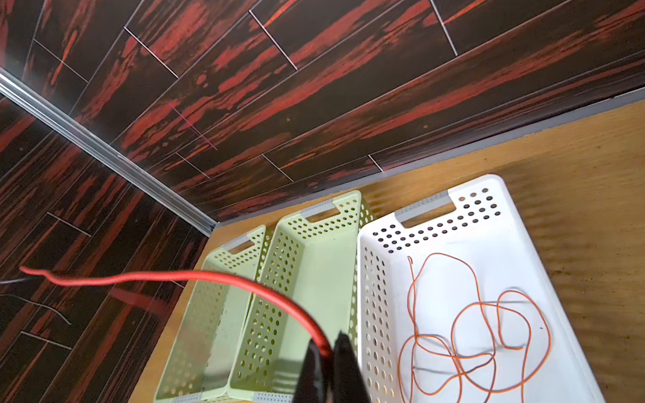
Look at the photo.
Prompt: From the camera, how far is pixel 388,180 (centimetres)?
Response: Pixel 388,180 sits about 61.7 centimetres away.

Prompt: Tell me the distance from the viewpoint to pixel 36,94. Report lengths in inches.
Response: Close to 30.3 inches.

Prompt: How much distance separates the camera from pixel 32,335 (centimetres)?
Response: It's roughly 73.8 centimetres from the lens.

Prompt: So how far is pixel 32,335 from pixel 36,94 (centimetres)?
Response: It comes to 53.9 centimetres.

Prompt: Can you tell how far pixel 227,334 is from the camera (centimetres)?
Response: About 68.0 centimetres.

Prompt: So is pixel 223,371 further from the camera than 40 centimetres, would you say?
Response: yes

